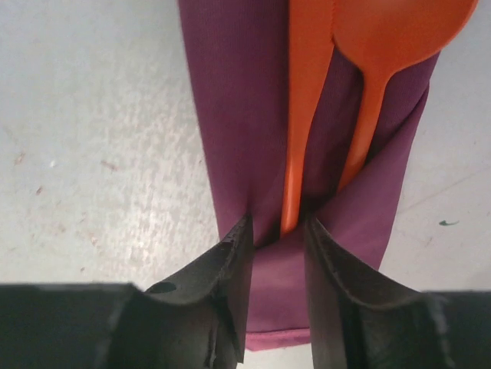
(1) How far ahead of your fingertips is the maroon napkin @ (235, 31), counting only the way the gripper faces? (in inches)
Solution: Around 1.2 in forward.
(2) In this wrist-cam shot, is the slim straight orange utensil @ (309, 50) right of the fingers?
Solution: Yes.
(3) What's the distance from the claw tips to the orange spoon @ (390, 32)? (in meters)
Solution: Estimated at 0.087 m.
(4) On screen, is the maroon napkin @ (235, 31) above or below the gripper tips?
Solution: The maroon napkin @ (235, 31) appears above the gripper tips in the shot.
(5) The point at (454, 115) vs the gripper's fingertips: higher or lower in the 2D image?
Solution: In the 2D image, the point at (454, 115) appears higher than the gripper's fingertips.
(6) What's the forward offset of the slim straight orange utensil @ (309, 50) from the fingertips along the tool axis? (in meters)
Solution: 0.023 m.
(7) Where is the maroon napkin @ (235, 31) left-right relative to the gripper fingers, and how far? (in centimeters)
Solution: Roughly 1.4 cm to the left.
